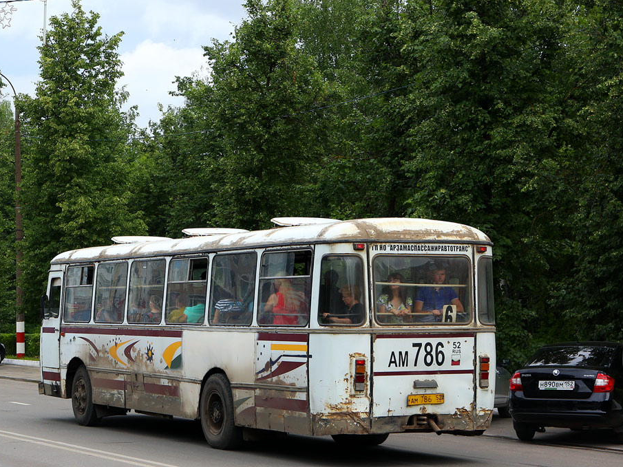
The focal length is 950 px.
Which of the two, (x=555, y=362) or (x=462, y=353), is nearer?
(x=462, y=353)

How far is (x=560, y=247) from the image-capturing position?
2453 centimetres

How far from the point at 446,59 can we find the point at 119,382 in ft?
35.8

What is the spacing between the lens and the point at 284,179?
118 feet

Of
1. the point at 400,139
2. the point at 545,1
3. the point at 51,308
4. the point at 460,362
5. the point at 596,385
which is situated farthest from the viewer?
the point at 400,139

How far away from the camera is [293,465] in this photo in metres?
11.8

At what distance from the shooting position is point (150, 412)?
48.7 feet

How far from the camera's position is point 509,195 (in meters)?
21.9

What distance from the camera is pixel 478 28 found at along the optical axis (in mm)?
21099

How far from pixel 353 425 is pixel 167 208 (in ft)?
141

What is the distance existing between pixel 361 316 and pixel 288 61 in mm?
24732

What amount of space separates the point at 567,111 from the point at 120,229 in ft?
57.6

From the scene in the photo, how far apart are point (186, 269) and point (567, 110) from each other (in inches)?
586

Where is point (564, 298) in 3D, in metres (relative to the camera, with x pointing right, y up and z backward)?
(5.84, -1.49, -22.22)

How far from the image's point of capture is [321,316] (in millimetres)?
11583

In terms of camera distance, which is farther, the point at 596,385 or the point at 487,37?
the point at 487,37

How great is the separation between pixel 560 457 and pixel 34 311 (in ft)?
95.3

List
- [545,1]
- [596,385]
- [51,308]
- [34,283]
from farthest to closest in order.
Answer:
[34,283], [545,1], [51,308], [596,385]

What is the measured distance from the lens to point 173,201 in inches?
2117

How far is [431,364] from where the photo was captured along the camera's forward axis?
469 inches

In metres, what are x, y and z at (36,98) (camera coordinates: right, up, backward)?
(-10.75, 5.31, -36.88)

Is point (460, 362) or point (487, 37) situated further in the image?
point (487, 37)

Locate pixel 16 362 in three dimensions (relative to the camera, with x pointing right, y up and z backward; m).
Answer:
(-11.69, -5.14, -37.35)
